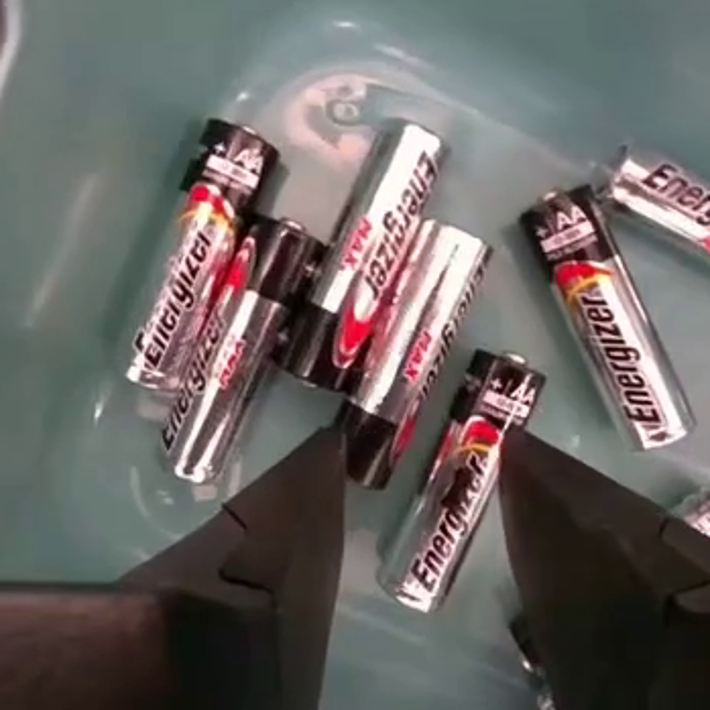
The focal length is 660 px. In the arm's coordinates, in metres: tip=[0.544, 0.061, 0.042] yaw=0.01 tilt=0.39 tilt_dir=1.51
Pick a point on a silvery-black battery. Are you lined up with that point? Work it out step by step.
Silvery-black battery: at (458, 483)
Where the gripper would land: (417, 458)
Offset right in the image ≈ 0.007 m
Offset up in the image ≈ -0.004 m
Image right, in the arm's axes = (cos(yaw), sin(yaw)) = (cos(0.01), sin(0.01)) = (1.000, 0.010)
Image up, in the arm's axes = (-sin(yaw), cos(yaw)) = (-0.010, 1.000)
Move = offset right × image right + offset up × image up = 0.007 × (1.000, 0.010) + (-0.004) × (-0.010, 1.000) = (0.007, -0.004) m
Target = tip + move = (0.544, 0.061) + (0.007, -0.004) = (0.551, 0.057) m
Distance to move = √(0.007² + (-0.004)²) = 0.008 m
Lined up (within 0.02 m)? 0.008 < 0.02, so yes
